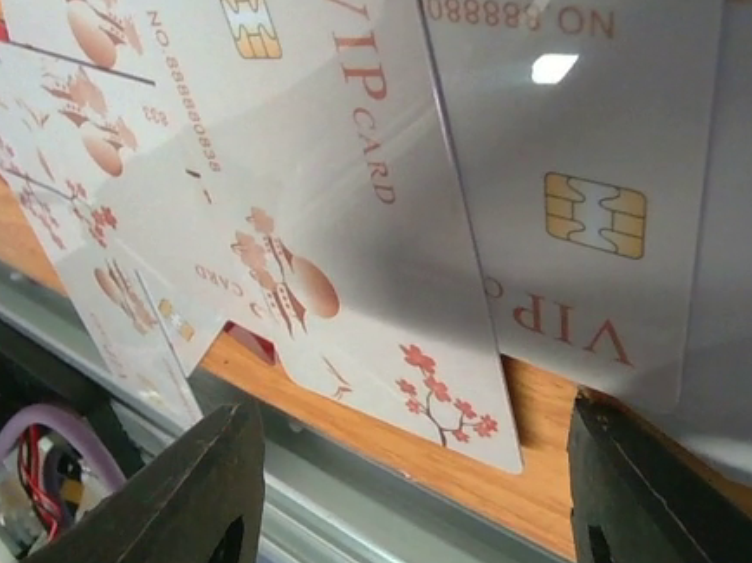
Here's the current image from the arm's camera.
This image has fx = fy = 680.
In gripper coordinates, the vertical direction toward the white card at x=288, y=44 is up.
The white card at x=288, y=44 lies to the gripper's left.
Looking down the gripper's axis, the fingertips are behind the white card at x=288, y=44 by 1.6 cm.
